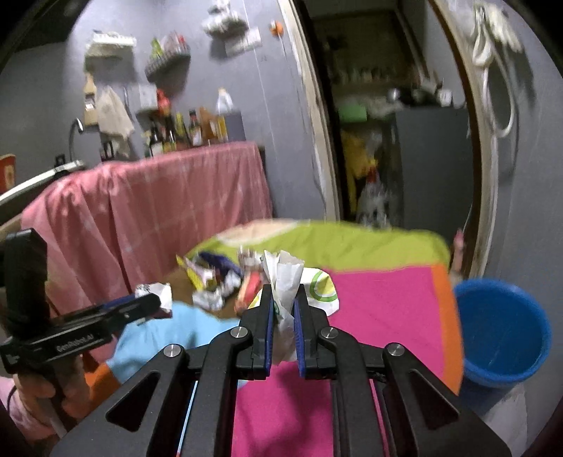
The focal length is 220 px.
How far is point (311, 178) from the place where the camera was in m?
0.823

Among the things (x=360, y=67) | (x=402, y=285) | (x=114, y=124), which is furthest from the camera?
(x=360, y=67)

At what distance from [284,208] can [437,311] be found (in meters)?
0.768

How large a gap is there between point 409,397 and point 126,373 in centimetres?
29.7

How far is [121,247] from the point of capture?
30.8 cm

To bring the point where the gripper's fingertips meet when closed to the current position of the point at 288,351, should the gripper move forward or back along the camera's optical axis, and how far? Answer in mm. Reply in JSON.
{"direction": "back", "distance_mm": 25}

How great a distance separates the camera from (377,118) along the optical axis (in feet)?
5.013

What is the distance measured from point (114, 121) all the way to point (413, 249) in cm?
107.5

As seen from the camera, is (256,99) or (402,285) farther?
(256,99)

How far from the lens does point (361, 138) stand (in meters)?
1.659

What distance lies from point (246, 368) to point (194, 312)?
24.3cm

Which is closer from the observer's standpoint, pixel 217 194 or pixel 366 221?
pixel 217 194

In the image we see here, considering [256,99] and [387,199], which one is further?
[387,199]

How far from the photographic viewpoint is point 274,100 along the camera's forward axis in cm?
73.5

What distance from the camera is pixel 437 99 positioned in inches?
33.91

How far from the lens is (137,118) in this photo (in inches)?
30.14

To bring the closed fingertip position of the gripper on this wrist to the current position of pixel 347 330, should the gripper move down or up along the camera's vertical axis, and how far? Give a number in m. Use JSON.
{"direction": "down", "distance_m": 0.065}

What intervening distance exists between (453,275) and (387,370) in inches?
47.09

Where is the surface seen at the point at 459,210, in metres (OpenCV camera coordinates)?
(1.024, -0.136, 0.905)

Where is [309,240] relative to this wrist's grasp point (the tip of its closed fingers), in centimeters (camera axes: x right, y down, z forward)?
(5.9, -2.3, 30.5)

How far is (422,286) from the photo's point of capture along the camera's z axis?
22.7 cm

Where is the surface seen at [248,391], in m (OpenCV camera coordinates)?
(-0.028, 0.140, 0.154)

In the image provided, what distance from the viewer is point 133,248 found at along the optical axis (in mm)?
325

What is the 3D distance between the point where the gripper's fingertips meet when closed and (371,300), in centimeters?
16.1

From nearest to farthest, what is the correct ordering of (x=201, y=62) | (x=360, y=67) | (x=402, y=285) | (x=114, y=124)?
(x=402, y=285) < (x=114, y=124) < (x=201, y=62) < (x=360, y=67)

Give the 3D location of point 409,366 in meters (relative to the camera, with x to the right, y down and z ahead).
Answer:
(0.044, 0.044, 0.053)
